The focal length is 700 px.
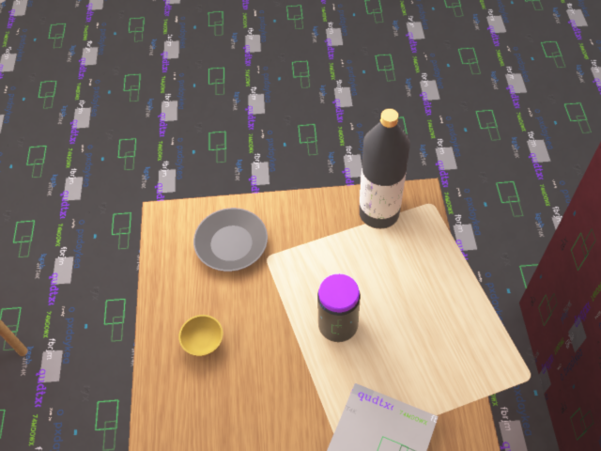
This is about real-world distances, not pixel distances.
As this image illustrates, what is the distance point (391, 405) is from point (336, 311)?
7.97 inches

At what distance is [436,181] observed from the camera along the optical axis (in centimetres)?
155.8

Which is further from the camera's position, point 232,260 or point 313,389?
point 232,260

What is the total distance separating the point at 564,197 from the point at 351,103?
2.734 ft

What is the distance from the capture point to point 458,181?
7.943 ft

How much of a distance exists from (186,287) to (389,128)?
1.723ft

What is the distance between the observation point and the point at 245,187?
2439 mm

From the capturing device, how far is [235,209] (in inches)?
59.43

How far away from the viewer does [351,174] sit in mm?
2454

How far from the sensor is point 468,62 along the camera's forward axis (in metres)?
2.729

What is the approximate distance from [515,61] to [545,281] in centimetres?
113.7

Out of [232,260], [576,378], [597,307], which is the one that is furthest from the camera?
[576,378]

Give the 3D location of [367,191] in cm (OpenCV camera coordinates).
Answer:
(13.5, -6.9, 140.3)

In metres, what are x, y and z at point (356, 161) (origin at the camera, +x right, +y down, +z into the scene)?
(0.198, -0.228, 2.485)

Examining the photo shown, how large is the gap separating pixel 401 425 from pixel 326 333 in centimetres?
21.7

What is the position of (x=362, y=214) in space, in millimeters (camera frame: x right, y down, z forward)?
(133, -23, 1487)

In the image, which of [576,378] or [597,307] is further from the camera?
[576,378]

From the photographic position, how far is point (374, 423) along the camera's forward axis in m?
1.256

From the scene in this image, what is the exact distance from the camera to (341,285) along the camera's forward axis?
1262 mm

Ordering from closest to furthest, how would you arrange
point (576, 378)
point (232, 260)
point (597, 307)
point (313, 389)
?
point (313, 389) < point (232, 260) < point (597, 307) < point (576, 378)

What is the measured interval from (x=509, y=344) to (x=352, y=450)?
369 mm

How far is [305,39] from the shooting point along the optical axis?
9.279 feet

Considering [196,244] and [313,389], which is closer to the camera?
[313,389]
